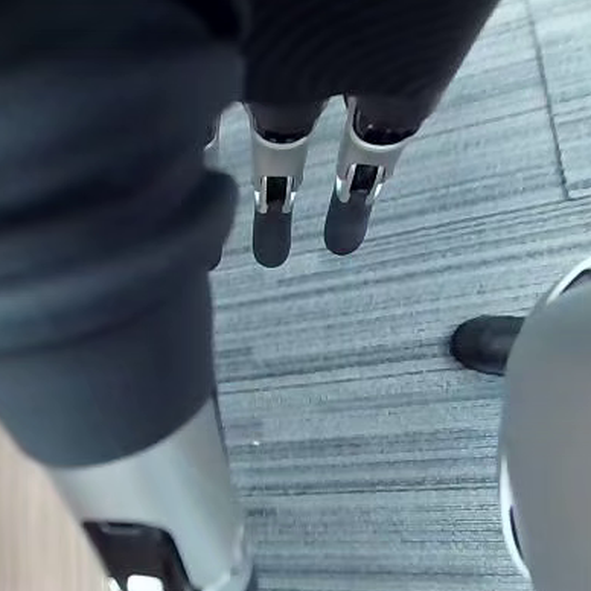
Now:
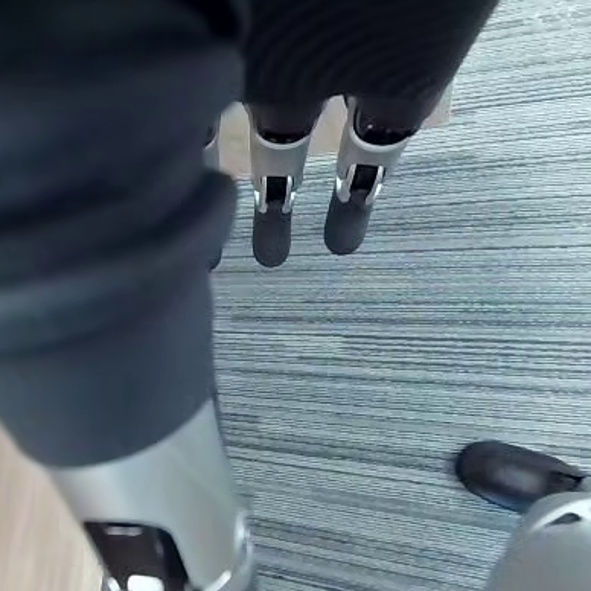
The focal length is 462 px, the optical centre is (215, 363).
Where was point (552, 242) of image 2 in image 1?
[502, 114]
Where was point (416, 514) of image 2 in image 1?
[421, 401]
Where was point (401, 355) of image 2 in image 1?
[379, 255]
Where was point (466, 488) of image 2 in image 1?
[465, 366]
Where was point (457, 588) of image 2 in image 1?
[473, 461]
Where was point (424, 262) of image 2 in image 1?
hidden
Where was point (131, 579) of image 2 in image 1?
on the gripper
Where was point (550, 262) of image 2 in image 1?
[504, 133]
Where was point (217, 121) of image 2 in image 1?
on the gripper
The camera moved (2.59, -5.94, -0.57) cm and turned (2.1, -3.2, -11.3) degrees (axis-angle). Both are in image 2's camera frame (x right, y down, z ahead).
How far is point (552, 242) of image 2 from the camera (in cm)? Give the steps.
Match in image 1: (502, 114)
Lens distortion: small
Corrected for the turn = (502, 114) rotated by (-2.1, 3.2, 11.3) degrees = (577, 190)
Parallax in y = 190 - 242 = -52 px
Pixels from centre = 190 - 363 = -173 px
Depth = (focal length * move down - pixels from centre * move ahead) / parallax = (462 * (-5.94) - (-173) * (-0.57)) / (-52) = (-2744.28 - 98.61) / (-52) = -2842.89 / (-52) = 54.7 cm
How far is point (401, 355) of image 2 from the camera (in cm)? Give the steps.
Match in image 1: (379, 255)
Lens distortion: small
Corrected for the turn = (379, 255) rotated by (-2.1, 3.2, 11.3) degrees = (424, 308)
Parallax in y = 308 - 355 = -47 px
Pixels from centre = 308 - 363 = -55 px
Depth = (focal length * move down - pixels from centre * move ahead) / parallax = (462 * (-5.94) - (-55) * (-0.57)) / (-47) = (-2744.28 - 31.35) / (-47) = -2775.63 / (-47) = 59.1 cm
